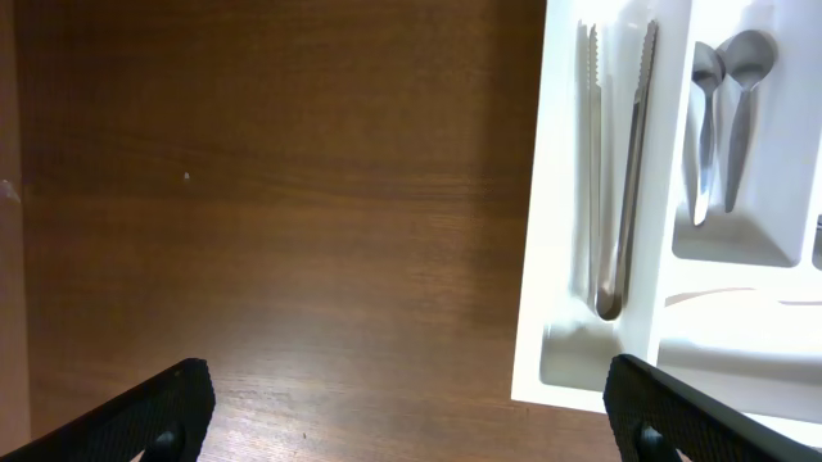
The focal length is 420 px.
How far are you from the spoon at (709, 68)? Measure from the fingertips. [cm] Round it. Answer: 34
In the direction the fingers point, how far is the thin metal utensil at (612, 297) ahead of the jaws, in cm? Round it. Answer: 21
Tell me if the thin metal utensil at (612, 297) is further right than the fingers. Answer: yes
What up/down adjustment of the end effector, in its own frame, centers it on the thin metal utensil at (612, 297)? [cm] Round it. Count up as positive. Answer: -12
